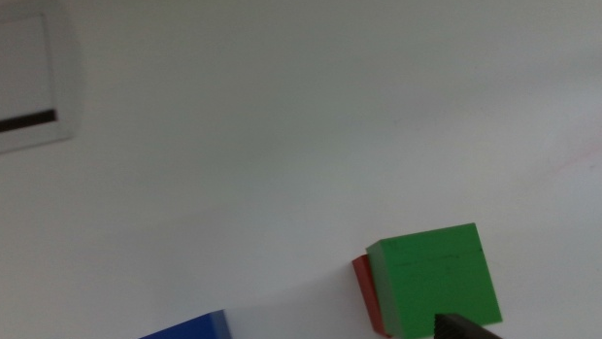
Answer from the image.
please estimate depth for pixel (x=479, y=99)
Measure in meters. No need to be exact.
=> It's roughly 0.32 meters from the lens.
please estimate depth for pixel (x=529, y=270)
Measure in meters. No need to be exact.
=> It's roughly 0.30 meters from the lens.
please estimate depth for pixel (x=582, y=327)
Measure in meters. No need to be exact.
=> It's roughly 0.29 meters from the lens.
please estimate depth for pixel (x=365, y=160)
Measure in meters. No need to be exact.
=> It's roughly 0.32 meters from the lens.
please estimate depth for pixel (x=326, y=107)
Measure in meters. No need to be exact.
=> It's roughly 0.33 meters from the lens.
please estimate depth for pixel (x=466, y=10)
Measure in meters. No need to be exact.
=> It's roughly 0.33 meters from the lens.
